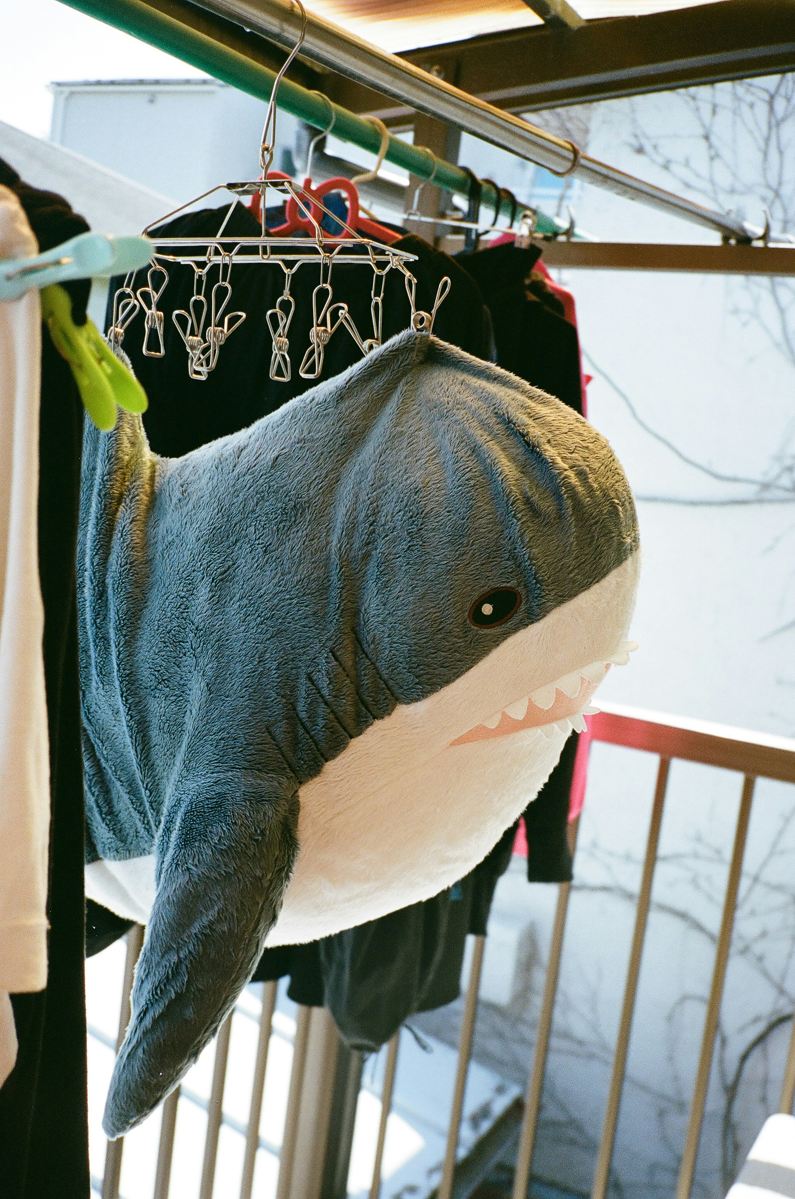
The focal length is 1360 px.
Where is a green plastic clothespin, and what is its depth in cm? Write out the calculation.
Position in the image: (91, 362)
Edges: (43, 288), (127, 411)
Apparent size = sqrt((127 - 43)^2 + (411 - 288)^2) = 149 px
Physical size ≈ 7.5 cm
Depth = focal length * physical size / apparent size = 1360 * 7.5 / 149 = 68.5 cm
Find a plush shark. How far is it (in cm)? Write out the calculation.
Position in the image: (330, 667)
Edges: (108, 1134), (516, 379)
Apparent size = sqrt((516 - 108)^2 + (1134 - 379)^2) = 858 px
Physical size ≈ 52.0 cm
Depth = focal length * physical size / apparent size = 1360 * 52.0 / 858 = 82.4 cm
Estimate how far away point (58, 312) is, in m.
0.661
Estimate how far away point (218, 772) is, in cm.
80.5
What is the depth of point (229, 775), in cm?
80.2
